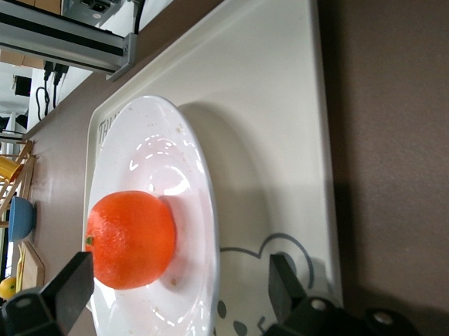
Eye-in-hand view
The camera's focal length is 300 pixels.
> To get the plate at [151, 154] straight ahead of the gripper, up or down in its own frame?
up
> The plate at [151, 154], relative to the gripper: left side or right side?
left
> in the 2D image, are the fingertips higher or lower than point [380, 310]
higher
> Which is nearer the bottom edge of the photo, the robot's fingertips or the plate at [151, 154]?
the robot's fingertips
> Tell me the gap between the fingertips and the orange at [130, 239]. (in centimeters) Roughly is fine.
about 6 cm
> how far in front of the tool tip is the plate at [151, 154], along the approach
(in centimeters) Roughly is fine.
about 10 cm
